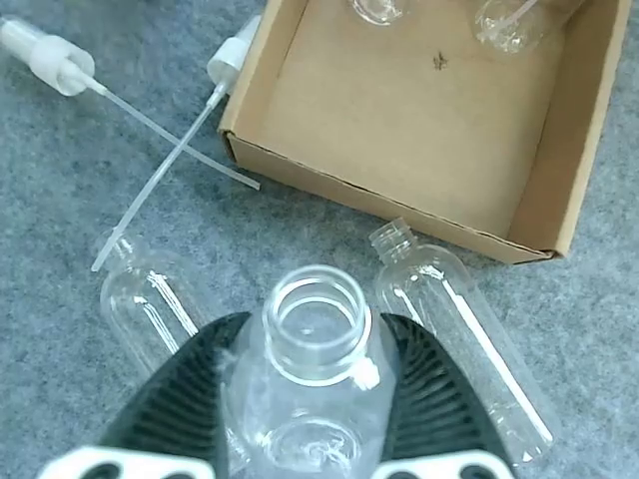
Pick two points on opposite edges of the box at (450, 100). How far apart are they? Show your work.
Physical span ≈ 15.5 cm
Opposite edges: (251, 48), (598, 139)
Apparent span = √((598 − 251)² + (139 − 48)²) = 359 px
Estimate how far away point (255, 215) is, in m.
0.22
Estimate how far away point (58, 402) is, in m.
0.20
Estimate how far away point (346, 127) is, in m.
0.23
